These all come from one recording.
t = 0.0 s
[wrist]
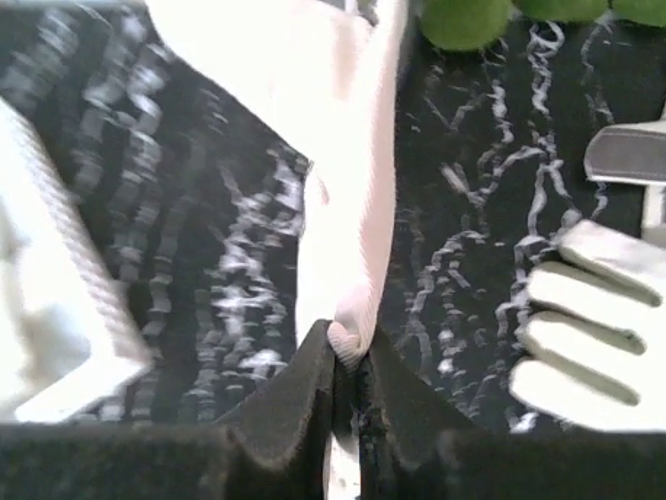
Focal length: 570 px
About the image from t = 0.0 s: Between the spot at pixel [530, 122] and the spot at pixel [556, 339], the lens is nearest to the spot at pixel [556, 339].
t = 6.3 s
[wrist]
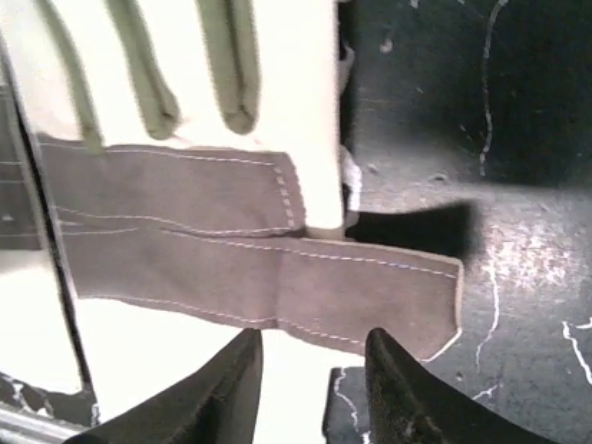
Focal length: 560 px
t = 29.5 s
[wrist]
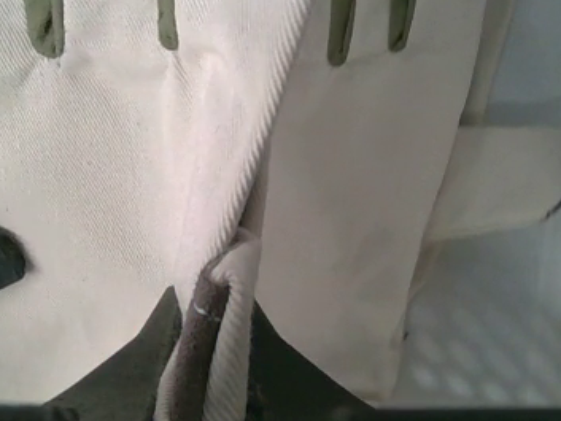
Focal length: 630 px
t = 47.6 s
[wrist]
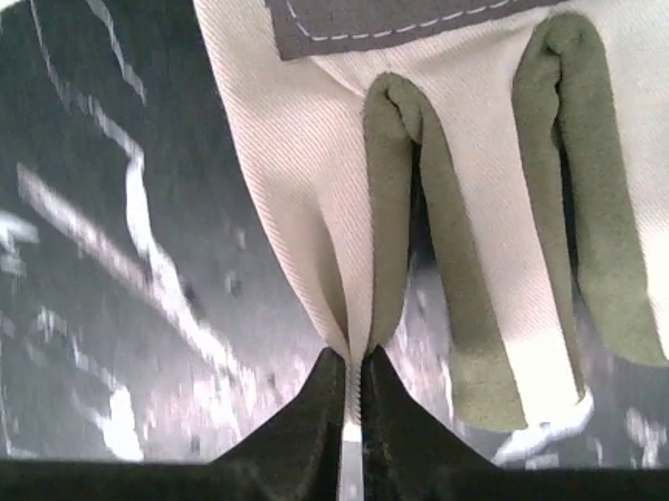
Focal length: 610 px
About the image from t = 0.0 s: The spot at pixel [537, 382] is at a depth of 385 mm.
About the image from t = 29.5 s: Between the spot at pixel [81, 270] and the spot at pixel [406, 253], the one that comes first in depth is the spot at pixel [81, 270].
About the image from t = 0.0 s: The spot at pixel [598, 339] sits 380 mm from the camera.
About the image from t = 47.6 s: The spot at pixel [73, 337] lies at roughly 173 mm from the camera.
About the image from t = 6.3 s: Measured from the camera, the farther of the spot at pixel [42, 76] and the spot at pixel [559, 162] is the spot at pixel [42, 76].
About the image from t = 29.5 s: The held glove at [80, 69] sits 132 mm from the camera.
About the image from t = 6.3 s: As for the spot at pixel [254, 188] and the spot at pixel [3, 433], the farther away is the spot at pixel [3, 433].
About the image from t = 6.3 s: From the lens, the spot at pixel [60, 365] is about 306 mm away.
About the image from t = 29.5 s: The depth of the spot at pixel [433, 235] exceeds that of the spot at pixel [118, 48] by 153 mm.
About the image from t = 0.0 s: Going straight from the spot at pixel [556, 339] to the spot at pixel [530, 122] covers 180 mm.
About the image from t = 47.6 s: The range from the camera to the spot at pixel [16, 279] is 166 mm.
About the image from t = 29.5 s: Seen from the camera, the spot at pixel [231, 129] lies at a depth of 110 mm.
